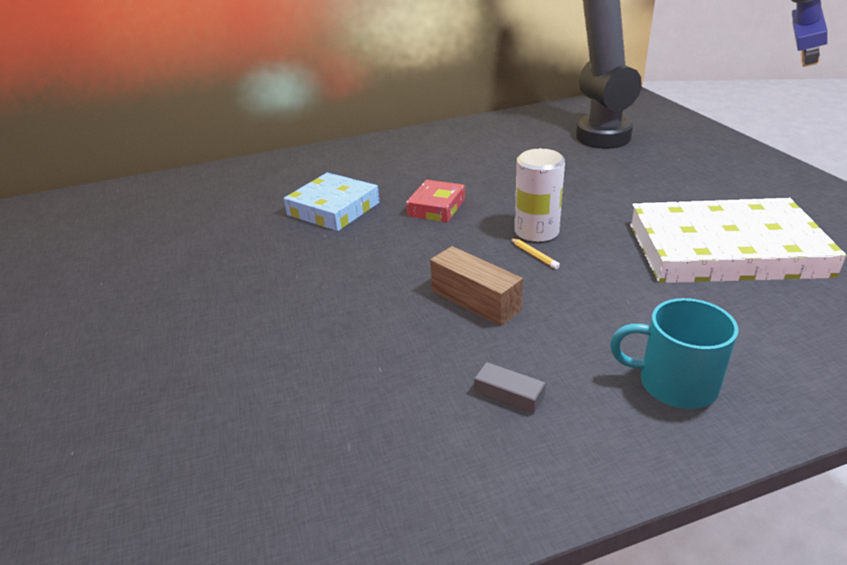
camera-to-box at 436,200 distance ... 38 inches
camera-to-pixel 168,536 distance ... 21 inches
camera-to-pixel 523,162 distance ... 33 inches
camera-to-can at 538,194 distance ... 34 inches
